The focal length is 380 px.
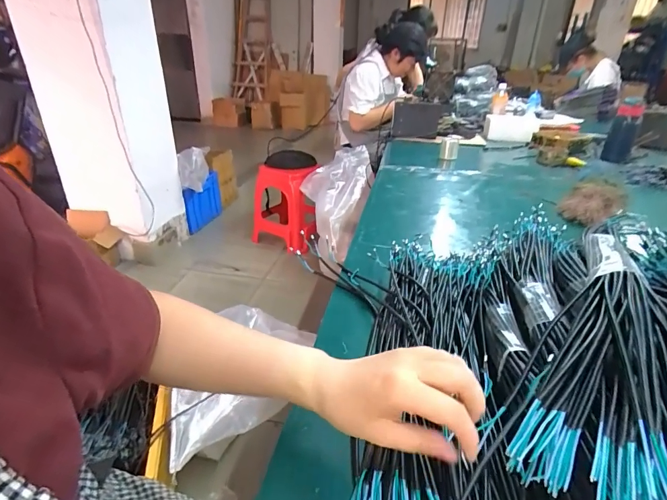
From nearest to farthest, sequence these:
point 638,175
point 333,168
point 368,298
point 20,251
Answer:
1. point 20,251
2. point 368,298
3. point 638,175
4. point 333,168

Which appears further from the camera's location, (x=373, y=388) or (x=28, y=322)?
(x=373, y=388)

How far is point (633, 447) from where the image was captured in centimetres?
25.4

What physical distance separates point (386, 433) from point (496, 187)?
3.090 feet

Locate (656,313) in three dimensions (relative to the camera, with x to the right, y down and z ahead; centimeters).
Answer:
(28.6, 5.6, 33.7)

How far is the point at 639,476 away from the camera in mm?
242

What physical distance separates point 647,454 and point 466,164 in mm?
1240

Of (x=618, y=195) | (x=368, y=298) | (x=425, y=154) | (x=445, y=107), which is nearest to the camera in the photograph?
(x=368, y=298)

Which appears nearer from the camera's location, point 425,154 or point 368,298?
point 368,298

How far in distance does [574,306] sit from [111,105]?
1.774 meters

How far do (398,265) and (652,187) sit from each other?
883 mm

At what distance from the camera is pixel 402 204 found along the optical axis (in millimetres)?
934

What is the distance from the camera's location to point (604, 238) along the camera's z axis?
45.6cm

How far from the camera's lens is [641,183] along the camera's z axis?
1.041 m

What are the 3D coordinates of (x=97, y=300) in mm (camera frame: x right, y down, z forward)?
(-136, 29, 218)

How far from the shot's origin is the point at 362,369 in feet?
0.977

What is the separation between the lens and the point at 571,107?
213.9cm

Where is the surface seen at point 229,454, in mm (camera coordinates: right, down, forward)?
(-270, 533, 989)

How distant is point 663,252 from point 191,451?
988mm

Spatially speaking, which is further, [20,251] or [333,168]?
[333,168]

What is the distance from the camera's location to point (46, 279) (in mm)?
178

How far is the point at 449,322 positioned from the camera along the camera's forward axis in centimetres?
48.2

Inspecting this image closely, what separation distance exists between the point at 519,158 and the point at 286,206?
123.4 centimetres
